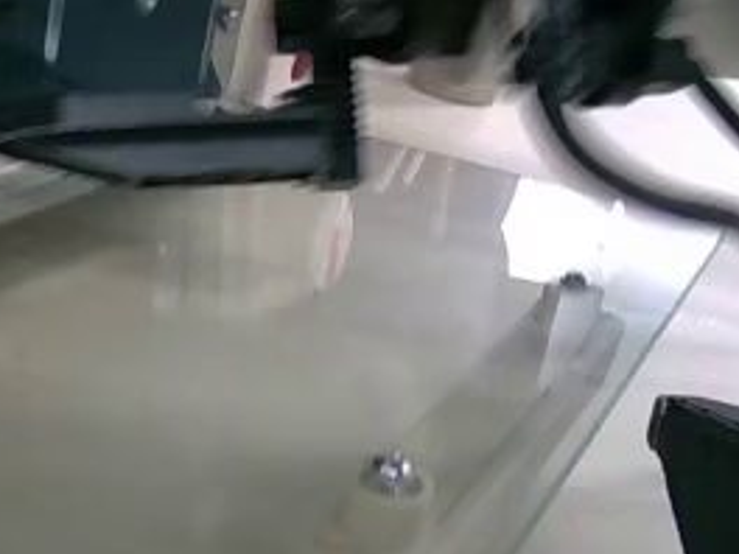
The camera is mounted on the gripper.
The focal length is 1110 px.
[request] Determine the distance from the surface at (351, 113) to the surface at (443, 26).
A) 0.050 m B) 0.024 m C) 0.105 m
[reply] B)
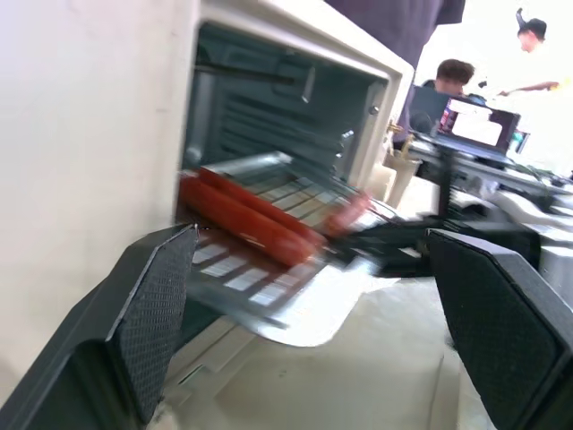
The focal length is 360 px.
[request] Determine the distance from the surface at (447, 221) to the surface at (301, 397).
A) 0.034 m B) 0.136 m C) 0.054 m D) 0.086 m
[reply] B)
